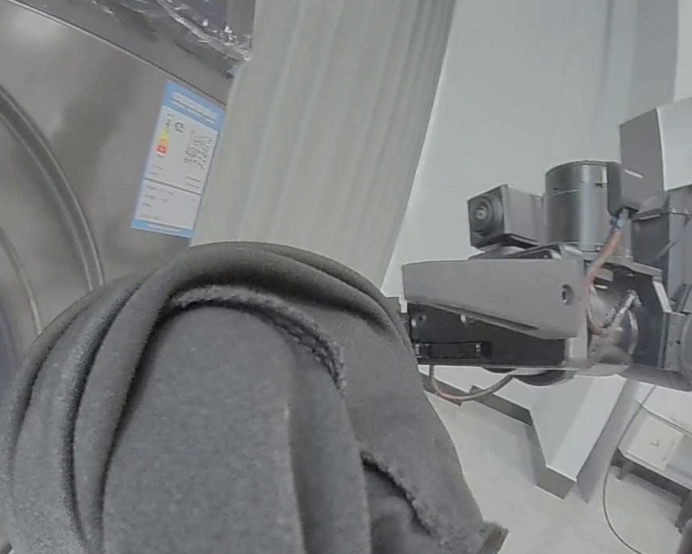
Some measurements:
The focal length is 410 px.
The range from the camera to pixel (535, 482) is 1.6m.
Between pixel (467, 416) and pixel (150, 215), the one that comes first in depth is pixel (150, 215).
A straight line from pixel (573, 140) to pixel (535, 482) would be 1.8m long.
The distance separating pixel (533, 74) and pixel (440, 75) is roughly 0.5m.
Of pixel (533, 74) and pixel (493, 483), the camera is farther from pixel (533, 74).
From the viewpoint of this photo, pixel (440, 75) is 2.5m away.
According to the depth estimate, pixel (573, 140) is 2.3m from the camera.
